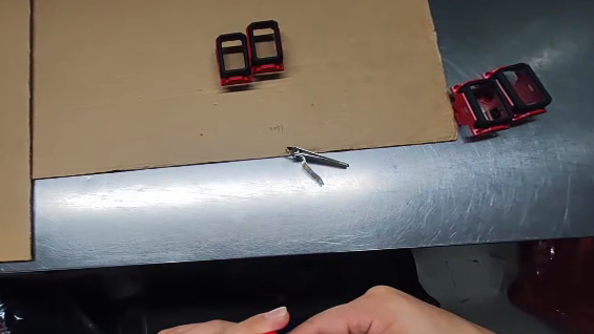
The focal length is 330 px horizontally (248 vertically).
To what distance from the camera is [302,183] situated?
32.9 centimetres

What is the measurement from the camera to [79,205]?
29.5cm

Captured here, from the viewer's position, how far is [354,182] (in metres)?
0.335

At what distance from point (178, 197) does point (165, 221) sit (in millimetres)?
33

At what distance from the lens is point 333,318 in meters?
0.178

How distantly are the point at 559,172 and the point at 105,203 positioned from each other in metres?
0.419

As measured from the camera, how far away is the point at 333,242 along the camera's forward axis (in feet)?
1.013

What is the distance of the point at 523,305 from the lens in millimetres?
1051

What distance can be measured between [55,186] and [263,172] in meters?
0.211

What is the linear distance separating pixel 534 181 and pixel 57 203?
447 mm

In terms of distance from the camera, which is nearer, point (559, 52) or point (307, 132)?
point (307, 132)

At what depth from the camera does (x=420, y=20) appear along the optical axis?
414 millimetres

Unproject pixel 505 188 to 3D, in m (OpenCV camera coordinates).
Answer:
(0.182, 0.031, 0.350)

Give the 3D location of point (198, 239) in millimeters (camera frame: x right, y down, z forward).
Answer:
(-91, 87, 293)

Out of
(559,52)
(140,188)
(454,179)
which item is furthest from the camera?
(559,52)

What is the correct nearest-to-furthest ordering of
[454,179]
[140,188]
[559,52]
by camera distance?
1. [140,188]
2. [454,179]
3. [559,52]

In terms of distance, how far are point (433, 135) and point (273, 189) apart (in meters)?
0.158

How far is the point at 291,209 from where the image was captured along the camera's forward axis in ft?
1.034

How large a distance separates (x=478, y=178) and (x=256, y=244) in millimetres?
214

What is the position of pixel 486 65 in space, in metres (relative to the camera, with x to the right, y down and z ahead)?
(0.170, -0.116, 0.406)

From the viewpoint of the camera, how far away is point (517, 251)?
117.8cm

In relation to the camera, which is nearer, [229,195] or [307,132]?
[229,195]
